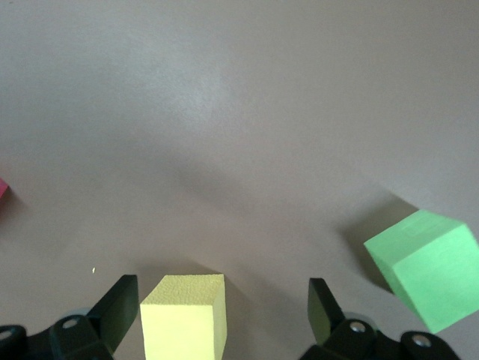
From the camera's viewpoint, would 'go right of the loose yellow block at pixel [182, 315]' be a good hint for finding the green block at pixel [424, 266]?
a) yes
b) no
a)
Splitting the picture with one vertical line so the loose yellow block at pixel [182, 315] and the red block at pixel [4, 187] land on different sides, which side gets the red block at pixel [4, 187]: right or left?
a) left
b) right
a)
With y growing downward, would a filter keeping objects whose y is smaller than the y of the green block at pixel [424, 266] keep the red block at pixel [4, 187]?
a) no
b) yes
b)
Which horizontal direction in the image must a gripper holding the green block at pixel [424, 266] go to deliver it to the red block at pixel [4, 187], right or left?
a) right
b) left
b)
